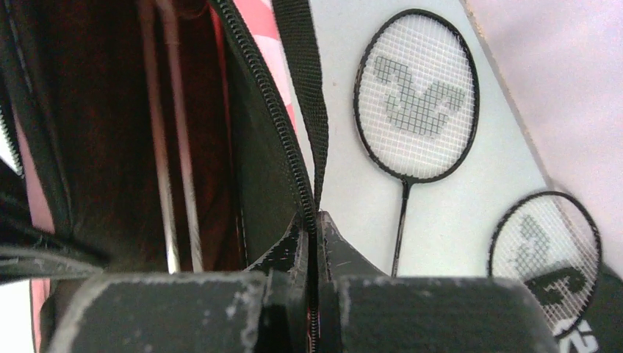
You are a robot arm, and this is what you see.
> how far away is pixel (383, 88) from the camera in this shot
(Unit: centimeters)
about 41.8 cm
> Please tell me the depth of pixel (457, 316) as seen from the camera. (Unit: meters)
about 0.031 m
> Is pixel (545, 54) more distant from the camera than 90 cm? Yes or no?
no
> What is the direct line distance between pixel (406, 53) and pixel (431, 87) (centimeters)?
about 6.0 cm
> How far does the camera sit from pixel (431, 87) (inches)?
about 17.4 in
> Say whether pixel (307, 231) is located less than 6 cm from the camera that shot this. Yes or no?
no
